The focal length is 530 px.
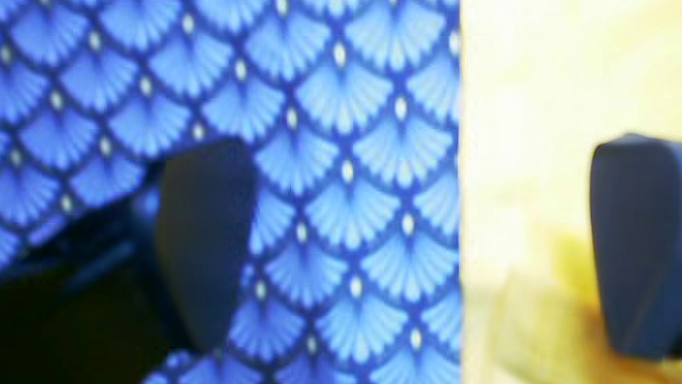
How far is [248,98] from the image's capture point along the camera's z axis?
197mm

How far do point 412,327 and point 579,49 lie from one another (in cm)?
10.7

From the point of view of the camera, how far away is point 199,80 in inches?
7.99

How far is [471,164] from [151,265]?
0.118m

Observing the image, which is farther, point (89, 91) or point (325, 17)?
point (89, 91)

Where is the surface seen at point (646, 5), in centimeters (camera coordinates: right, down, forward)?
(9.5, -5.8, 15.2)

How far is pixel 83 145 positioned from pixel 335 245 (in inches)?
4.24

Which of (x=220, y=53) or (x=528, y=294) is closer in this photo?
(x=528, y=294)

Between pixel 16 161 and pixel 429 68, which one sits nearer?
pixel 429 68

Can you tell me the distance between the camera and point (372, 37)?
7.15 inches

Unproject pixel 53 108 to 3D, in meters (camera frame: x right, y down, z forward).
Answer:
(-0.109, -0.032, 0.225)

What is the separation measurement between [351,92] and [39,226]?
0.138m

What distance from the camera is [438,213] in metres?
0.176

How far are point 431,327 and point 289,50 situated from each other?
10.8cm

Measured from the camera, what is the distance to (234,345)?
20.3 centimetres

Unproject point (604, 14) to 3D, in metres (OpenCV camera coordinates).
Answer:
(0.083, -0.056, 0.157)

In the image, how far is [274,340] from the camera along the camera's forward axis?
0.197 meters

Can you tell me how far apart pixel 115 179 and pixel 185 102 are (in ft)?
0.137

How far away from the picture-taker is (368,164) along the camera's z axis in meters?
0.183

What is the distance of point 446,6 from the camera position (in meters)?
0.174

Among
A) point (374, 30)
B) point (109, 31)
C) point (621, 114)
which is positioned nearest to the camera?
point (621, 114)

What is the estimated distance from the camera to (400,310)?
18.1cm

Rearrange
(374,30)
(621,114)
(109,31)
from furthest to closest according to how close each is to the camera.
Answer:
(109,31), (374,30), (621,114)
